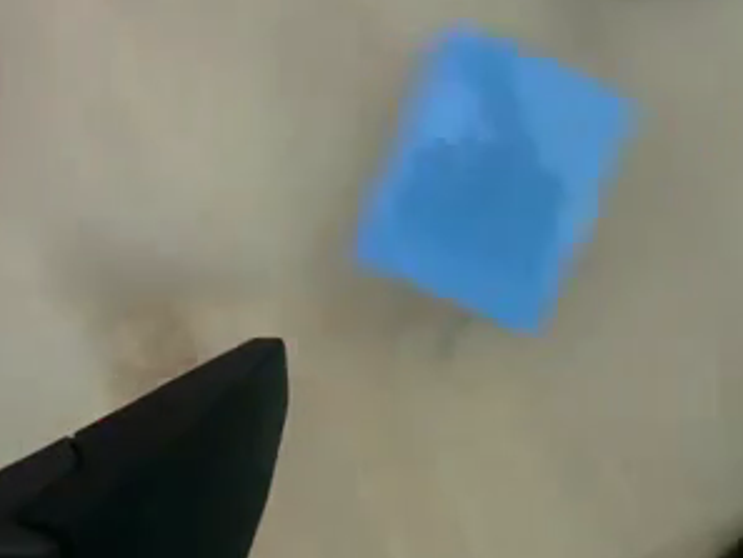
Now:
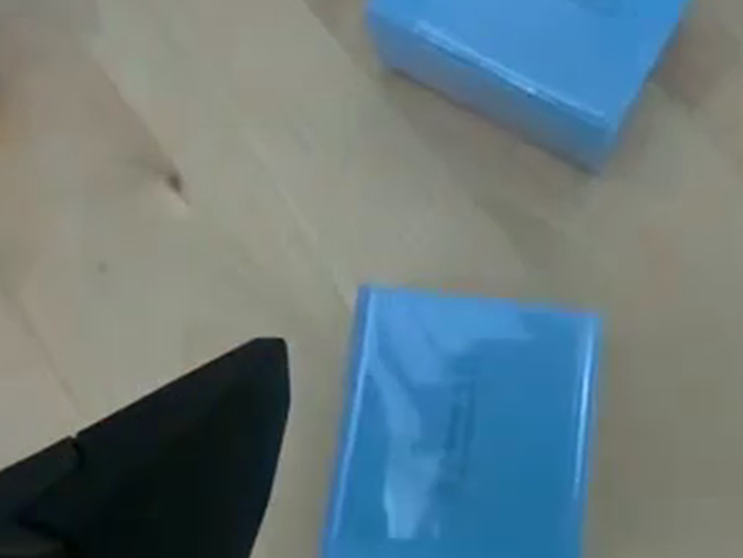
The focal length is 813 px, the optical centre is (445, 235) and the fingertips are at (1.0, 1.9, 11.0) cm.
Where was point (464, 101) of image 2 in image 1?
out of view
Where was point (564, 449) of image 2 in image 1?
[568, 196]
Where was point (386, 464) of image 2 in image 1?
[427, 170]
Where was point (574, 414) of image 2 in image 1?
[583, 172]
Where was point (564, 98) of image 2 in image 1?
out of view
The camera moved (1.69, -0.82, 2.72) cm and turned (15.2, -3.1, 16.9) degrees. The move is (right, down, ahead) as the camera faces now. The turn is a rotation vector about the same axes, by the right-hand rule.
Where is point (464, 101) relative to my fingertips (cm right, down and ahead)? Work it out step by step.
Same point in image 1: out of view, so can't triangulate
Depth by eye ≈ 17.6 cm
Right of the camera = (x - centre x) · depth / focal length = (464 - 445) · 17.6 / 813 = 0.4 cm
Down from the camera = (y - centre y) · depth / focal length = (101 - 235) · 17.6 / 813 = -2.9 cm
Offset = (right, down, depth) - fingertips = (0.4, -2.9, 17.6) - (1.0, 1.9, 11.0) = (-0.6, -4.8, 6.6) cm
Is that point where the fingertips would close? no
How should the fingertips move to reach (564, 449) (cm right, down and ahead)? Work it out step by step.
Same point in image 1: (568, 196)
Lens distortion: small
With the camera's turn undone = (568, 196) rotated by (-15.2, 3.1, -16.9) degrees = (631, 370)
Parallax in y = 370 - 449 = -79 px
Pixels from centre = 370 - 235 = 135 px
Depth = (focal length · move down - pixels from centre · move ahead) / parallax = (813 · (-0.82) - 135 · 2.72) / (-79) = (-666.66 - 367.2) / (-79) = -1033.86 / (-79) = 13.1 cm
Right of the camera = (x - centre x) · depth / focal length = (564 - 445) · 13.1 / 813 = 1.9 cm
Down from the camera = (y - centre y) · depth / focal length = (449 - 235) · 13.1 / 813 = 3.4 cm
Offset = (right, down, depth) - fingertips = (1.9, 3.4, 13.1) - (1.0, 1.9, 11.0) = (0.9, 1.5, 2.1) cm
Is that point where the fingertips would close? no
